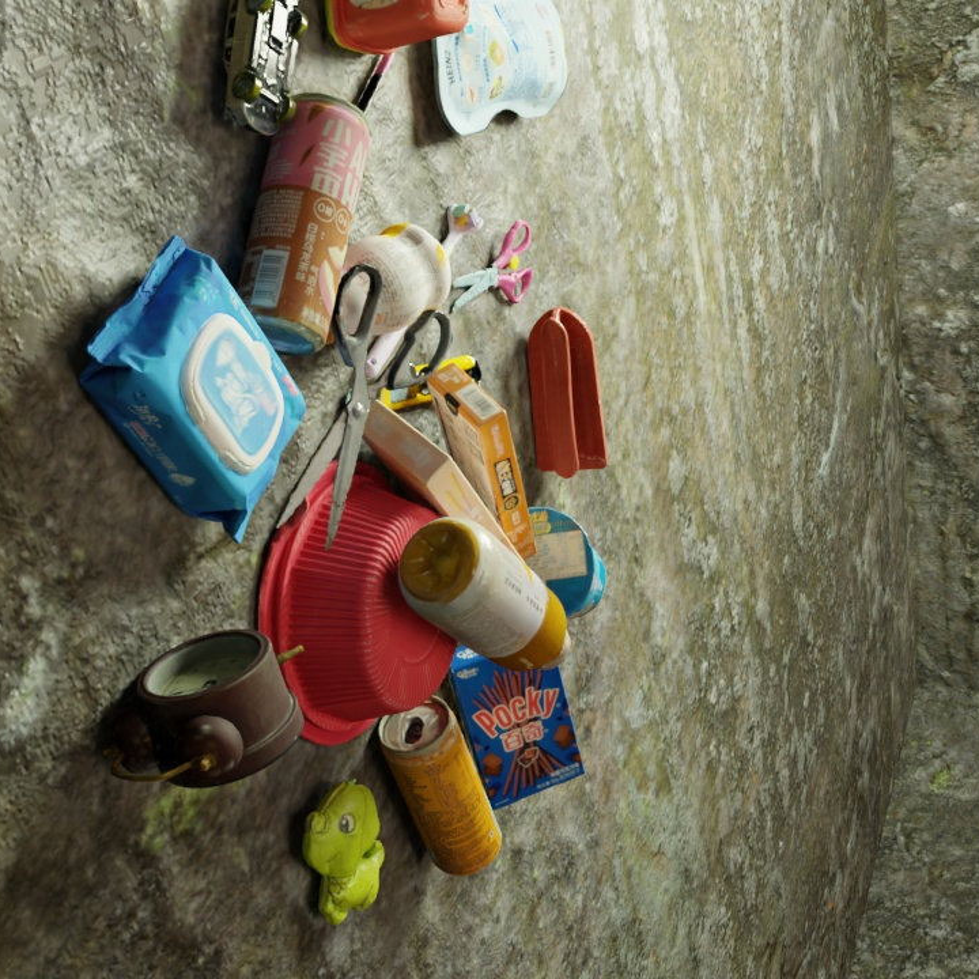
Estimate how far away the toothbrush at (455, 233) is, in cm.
90.2
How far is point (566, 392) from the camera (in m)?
1.05
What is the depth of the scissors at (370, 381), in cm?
76.6
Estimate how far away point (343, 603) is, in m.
0.80
